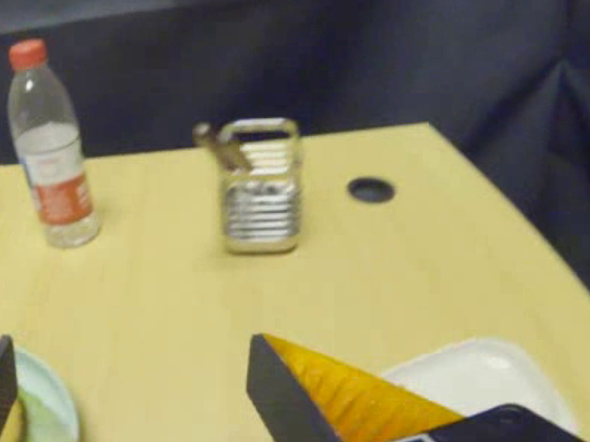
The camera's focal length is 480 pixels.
Query: Report the depth value at the table @ (181, 306). [millimeters]
Result: 401
Query: depth of point (355, 399)
[millimeters]
Result: 119
